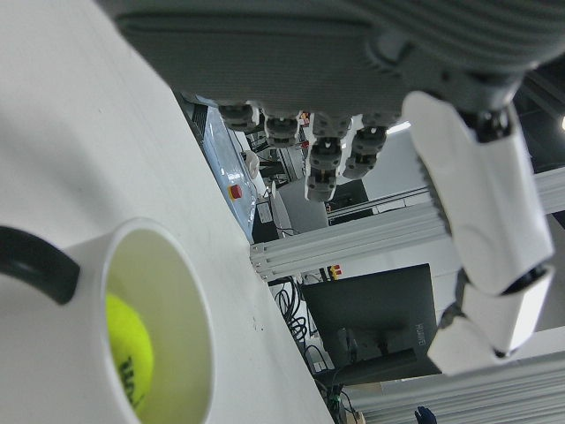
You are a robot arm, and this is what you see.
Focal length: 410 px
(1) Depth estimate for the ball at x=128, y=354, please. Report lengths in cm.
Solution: Approx. 20.3 centimeters
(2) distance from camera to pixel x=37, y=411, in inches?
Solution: Approx. 5.7 inches
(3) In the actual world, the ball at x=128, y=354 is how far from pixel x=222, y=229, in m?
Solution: Approx. 0.378 meters
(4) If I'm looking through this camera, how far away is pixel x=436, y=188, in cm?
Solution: Approx. 9.2 centimeters
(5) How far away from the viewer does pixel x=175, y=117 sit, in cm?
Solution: Approx. 50.2 centimeters
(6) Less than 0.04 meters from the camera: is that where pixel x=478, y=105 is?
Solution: No
